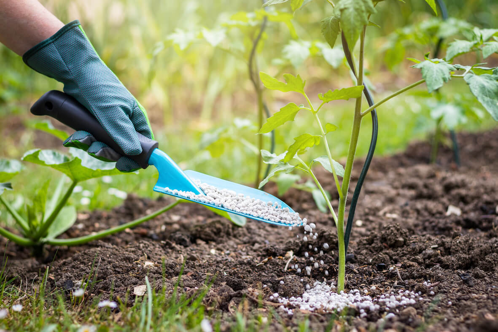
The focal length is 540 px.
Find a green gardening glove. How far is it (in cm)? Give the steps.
Pixel: (92, 93)
Edges: (52, 37), (139, 167)
Span in the image = sqrt((139 - 52)**2 + (167 - 37)**2) = 156 px
True span ~ 16.9 cm
Depth = focal length * true span / span in the image = 540 * 16.9 / 156 = 58.5 cm
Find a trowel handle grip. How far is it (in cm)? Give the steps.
Pixel: (87, 122)
Edges: (40, 98), (149, 155)
Span in the image = sqrt((149 - 40)**2 + (155 - 98)**2) = 123 px
True span ~ 13.3 cm
Depth = focal length * true span / span in the image = 540 * 13.3 / 123 = 58.4 cm
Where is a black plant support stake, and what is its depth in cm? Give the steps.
Pixel: (368, 154)
Edges: (343, 33), (347, 252)
Span in the image = sqrt((347 - 343)**2 + (252 - 33)**2) = 219 px
True span ~ 22.0 cm
Depth = focal length * true span / span in the image = 540 * 22.0 / 219 = 54.2 cm
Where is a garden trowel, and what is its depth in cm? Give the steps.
Pixel: (154, 158)
Edges: (36, 102), (300, 224)
Span in the image = sqrt((300 - 36)**2 + (224 - 102)**2) = 291 px
True span ~ 31.9 cm
Depth = focal length * true span / span in the image = 540 * 31.9 / 291 = 59.2 cm
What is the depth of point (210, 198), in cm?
58.8
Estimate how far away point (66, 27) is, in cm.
58.0
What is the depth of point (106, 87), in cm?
59.1
